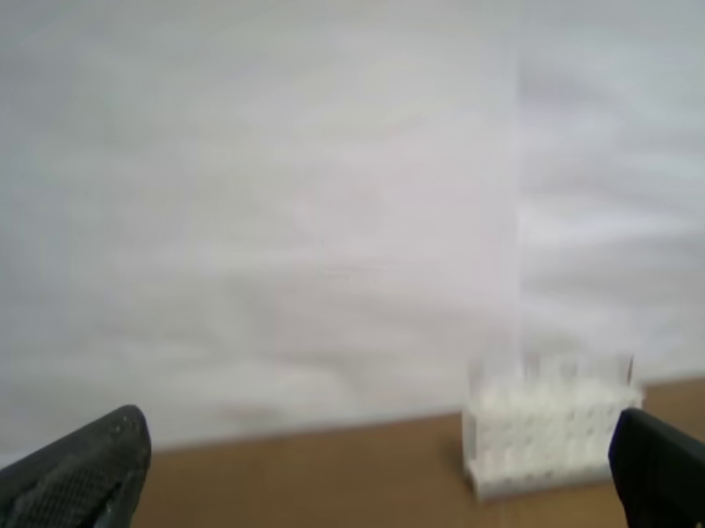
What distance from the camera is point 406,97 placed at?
0.585m

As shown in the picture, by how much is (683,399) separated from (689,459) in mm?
707

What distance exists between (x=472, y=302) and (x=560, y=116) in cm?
26.9

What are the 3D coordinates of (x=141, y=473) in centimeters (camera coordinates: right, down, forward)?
(-4.4, 4.4, 10.1)

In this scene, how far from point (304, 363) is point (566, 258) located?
1.257ft

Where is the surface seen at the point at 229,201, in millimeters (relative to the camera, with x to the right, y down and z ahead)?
(-149, -77, 592)

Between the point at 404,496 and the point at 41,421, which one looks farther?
the point at 41,421

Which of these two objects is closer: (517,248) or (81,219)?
(81,219)

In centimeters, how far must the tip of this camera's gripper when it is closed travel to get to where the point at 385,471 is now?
49.1

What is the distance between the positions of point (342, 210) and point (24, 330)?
0.418 m

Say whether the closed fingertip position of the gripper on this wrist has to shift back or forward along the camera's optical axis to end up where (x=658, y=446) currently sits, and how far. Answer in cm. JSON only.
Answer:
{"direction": "back", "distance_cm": 1.9}

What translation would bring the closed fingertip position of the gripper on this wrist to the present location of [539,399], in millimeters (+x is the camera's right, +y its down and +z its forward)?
(190, 105, 388)

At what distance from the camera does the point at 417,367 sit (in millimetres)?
643

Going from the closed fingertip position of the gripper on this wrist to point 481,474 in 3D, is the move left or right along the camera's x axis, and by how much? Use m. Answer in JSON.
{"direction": "right", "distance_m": 0.126}

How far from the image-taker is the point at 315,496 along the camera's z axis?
1.676 ft

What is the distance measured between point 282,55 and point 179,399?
1.482 ft

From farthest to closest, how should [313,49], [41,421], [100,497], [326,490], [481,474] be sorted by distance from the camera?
[41,421], [313,49], [326,490], [481,474], [100,497]

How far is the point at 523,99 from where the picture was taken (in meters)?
0.596

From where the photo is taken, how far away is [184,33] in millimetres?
555

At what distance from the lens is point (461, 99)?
0.590 m

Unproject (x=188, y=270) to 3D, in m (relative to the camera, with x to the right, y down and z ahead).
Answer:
(-0.203, 0.008, 0.603)

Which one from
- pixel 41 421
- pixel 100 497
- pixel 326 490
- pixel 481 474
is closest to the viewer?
pixel 100 497

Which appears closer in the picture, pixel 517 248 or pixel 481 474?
pixel 481 474

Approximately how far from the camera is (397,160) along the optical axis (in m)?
0.599

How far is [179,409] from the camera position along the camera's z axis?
24.84 inches

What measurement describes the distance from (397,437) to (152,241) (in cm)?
39.4

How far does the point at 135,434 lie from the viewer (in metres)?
0.098
